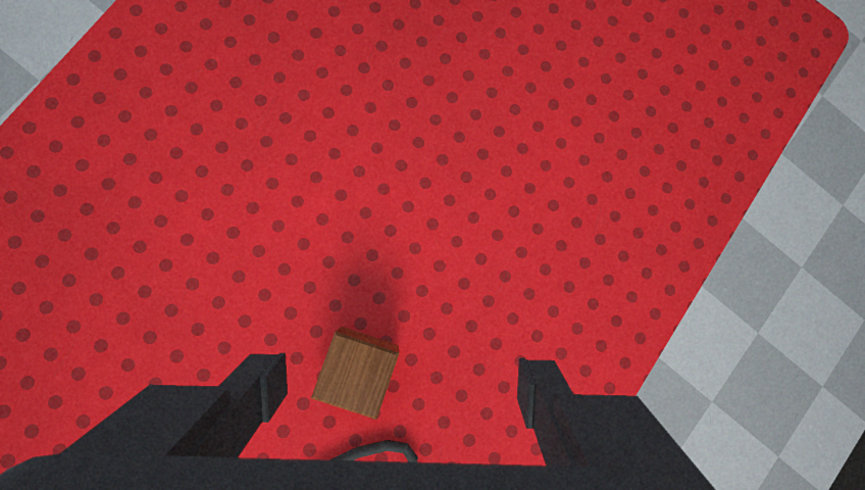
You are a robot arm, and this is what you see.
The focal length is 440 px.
Question: Sideways and up-down adjustment to point the claw at the spot at pixel (674, 125)? Use a full sentence.
Answer: To line the gripper up with the spot at pixel (674, 125), it should move 6.0 inches right and 3.2 inches up.

Question: How far must I translate sideways so my jaws align with the block? Use a full sentence.
Answer: I need to move sideways to line up with the block, and the move is 1.1 inches left.

Question: How far must the arm move sideways so the gripper is aligned with the spot at pixel (630, 103)? Use a full sentence.
Answer: The left/right gap between the gripper fingers and the spot at pixel (630, 103) measures 4.9 inches right.

Question: Checking alignment with the spot at pixel (698, 410): does the arm go left or right? Use a full sentence.
Answer: In the photo, the spot at pixel (698, 410) is found to the right of the gripper.

Question: wrist view, fingers at the spot at pixel (630, 103), up or down? Use a full sentence.
Answer: To be aimed dead at the spot at pixel (630, 103), I should move in my camera view up.

Question: Find how much the spot at pixel (698, 410) is above or below the end effector axis, per the wrist camera. Use a full sentence.
Answer: In the gripper's frame, the spot at pixel (698, 410) sits relative to its pointing line, up or down, at 3.1 inches down.

